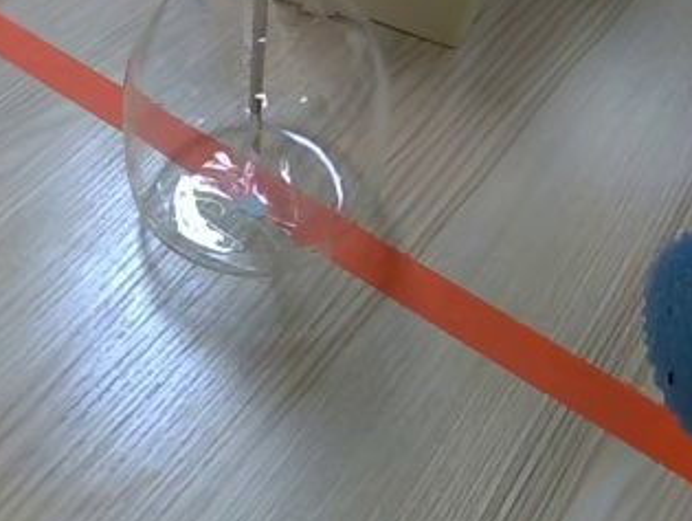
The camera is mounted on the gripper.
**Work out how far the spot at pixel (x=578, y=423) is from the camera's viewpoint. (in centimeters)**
30.1 centimeters.

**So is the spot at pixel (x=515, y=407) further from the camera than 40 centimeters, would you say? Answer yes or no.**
No.

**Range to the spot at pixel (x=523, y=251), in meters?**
0.339 meters.

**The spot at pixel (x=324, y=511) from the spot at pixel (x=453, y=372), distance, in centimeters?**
6.7 centimeters.

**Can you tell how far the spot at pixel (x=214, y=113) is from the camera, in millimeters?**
270 millimeters.

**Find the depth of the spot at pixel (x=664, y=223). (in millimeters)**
354 millimeters.

